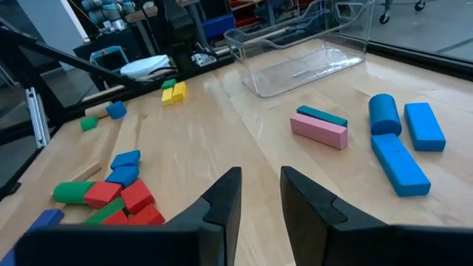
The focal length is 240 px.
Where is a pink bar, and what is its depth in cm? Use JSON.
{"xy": [322, 131], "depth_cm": 29.1}
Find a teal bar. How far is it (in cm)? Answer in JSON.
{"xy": [307, 111], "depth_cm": 32.4}
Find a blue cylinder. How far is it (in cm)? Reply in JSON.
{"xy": [385, 122], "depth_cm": 26.4}
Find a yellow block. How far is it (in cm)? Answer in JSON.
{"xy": [179, 87], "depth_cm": 57.0}
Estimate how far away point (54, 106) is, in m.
0.60
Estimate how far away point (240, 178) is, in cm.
9.2
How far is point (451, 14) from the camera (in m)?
2.85
